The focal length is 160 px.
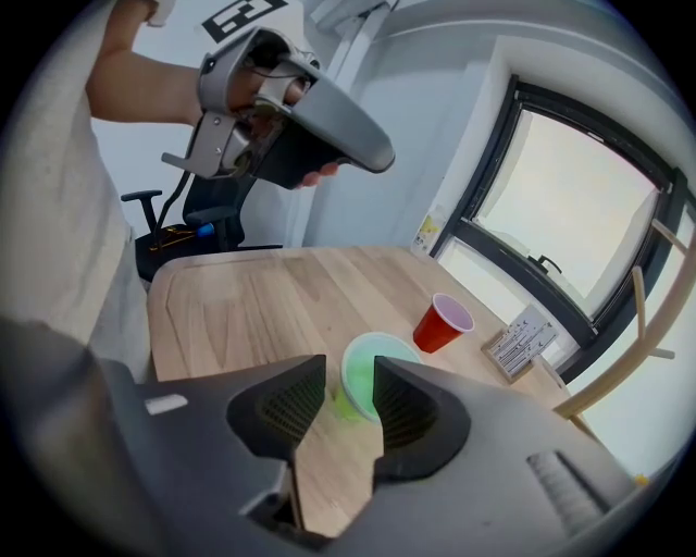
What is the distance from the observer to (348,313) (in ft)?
0.833

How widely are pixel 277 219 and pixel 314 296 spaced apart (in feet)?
4.419

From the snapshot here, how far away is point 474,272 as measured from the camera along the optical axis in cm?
72.8

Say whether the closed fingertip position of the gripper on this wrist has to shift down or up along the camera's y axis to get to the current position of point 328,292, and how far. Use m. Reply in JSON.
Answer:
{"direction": "up", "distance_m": 0.026}

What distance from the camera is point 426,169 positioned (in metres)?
0.534

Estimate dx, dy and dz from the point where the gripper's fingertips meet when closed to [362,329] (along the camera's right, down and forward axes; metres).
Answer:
(0.024, 0.026, 0.131)

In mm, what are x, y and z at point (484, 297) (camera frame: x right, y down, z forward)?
(680, 109, 699)

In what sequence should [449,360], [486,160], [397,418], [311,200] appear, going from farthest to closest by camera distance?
[311,200], [486,160], [449,360], [397,418]

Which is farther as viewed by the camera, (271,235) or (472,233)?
(271,235)

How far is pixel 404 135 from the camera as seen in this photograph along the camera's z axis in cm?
57.5

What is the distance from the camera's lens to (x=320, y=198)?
3.799 feet

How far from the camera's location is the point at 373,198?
775 millimetres

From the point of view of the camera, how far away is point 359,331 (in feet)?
0.763

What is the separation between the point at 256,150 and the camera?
103 millimetres

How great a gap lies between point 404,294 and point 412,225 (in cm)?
39.2

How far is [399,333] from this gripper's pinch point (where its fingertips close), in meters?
0.174

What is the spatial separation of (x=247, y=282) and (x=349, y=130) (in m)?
0.243

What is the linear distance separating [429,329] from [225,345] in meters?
0.263

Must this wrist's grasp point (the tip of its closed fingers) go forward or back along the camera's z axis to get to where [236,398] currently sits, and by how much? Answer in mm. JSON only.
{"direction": "back", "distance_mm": 65}

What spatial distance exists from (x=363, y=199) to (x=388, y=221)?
0.221 m

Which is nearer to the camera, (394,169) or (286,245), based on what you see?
(394,169)

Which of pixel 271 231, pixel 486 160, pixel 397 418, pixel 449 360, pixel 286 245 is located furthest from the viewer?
pixel 271 231

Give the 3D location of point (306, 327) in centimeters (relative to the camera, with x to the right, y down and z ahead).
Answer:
(-6.0, 6.9, 20.9)

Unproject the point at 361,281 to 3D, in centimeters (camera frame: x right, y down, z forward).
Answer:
(2.1, 1.0, 33.5)

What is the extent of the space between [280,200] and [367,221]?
0.868 metres

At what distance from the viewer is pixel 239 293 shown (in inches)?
8.34
